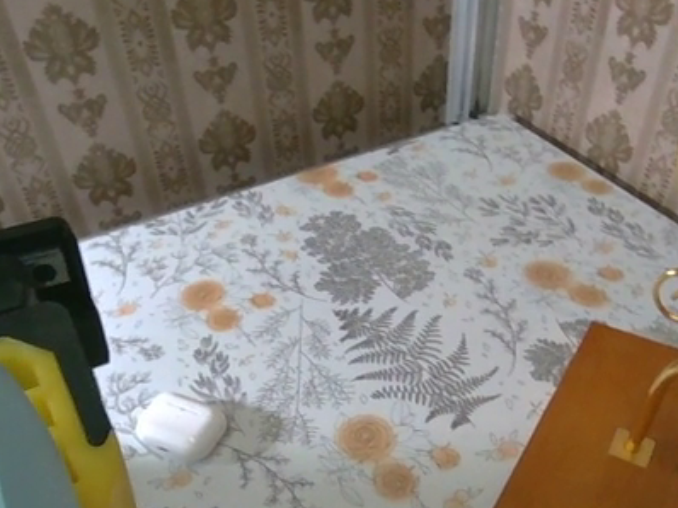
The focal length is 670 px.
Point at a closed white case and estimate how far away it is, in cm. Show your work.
Pixel: (178, 427)
Endpoints: (154, 397), (210, 453)
Size in pixels = √((210 - 154)² + (453 - 397)²) = 79 px
True size ≈ 5.9 cm
Depth = focal length × true size / size in pixels = 670 × 5.9 / 79 = 50.0 cm
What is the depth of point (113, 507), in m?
0.14
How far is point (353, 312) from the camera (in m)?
0.57
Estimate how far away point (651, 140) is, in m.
0.65
